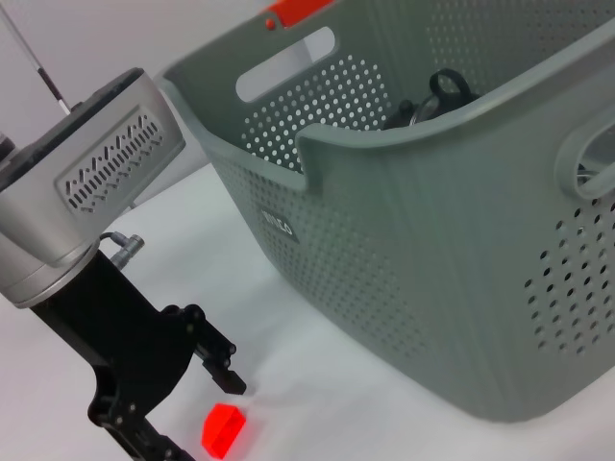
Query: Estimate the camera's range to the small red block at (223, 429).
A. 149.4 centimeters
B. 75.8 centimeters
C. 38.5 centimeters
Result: C. 38.5 centimeters
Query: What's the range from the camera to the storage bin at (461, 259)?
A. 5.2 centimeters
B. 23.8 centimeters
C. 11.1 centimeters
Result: B. 23.8 centimeters
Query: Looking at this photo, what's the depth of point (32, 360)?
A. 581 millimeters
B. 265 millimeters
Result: A. 581 millimeters
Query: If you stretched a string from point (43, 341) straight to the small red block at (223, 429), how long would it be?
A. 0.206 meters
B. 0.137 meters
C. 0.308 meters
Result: C. 0.308 meters
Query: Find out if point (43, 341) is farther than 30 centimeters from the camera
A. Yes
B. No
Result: A. Yes
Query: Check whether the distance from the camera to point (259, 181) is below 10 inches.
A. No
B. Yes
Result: A. No
